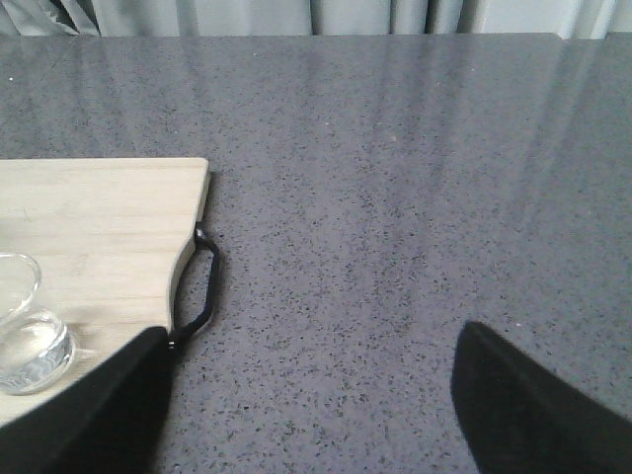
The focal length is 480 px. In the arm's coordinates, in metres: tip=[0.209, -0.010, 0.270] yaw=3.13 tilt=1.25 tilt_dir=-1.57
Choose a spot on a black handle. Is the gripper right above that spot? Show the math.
Black handle: pixel (181, 335)
Where the gripper would land: below the image
Error right in the image: about -0.087 m
Error up in the image: about 0.116 m
Image right, in the arm's axes = (cos(yaw), sin(yaw)) = (cos(3.13), sin(3.13)) = (-1.000, 0.012)
Image up, in the arm's axes = (-sin(yaw), cos(yaw)) = (-0.012, -1.000)
Move = error right * image right + error up * image up = -0.087 * (-1.000, 0.012) + 0.116 * (-0.012, -1.000) = (0.086, -0.117) m
Goal = tip + move = (0.209, -0.010) + (0.086, -0.117) = (0.295, -0.127) m
Distance to move = sqrt(0.086^2 + (-0.117)^2) = 0.145 m
Lined up (within 0.02 m)? 0.145 >= 0.02, so no
